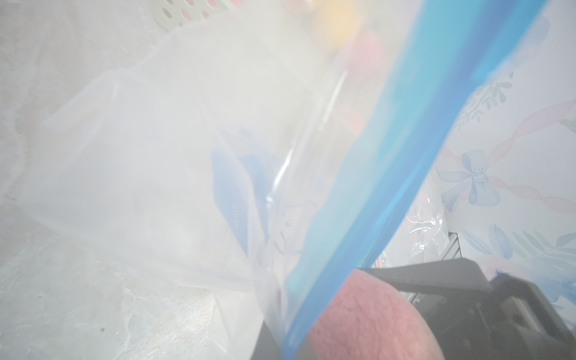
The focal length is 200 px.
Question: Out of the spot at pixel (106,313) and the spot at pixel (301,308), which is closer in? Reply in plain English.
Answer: The spot at pixel (301,308) is closer to the camera.

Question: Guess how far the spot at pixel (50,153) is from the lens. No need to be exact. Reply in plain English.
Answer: Looks like 0.14 meters.

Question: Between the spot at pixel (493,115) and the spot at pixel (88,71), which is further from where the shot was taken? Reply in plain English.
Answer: The spot at pixel (493,115) is the farther one.

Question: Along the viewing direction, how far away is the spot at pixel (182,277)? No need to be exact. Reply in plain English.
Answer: Close to 0.19 meters.

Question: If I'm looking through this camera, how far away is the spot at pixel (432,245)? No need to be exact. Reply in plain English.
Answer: Depth: 0.50 meters.

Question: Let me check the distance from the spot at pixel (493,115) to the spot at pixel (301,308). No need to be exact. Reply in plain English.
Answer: Around 0.68 meters, point to point.

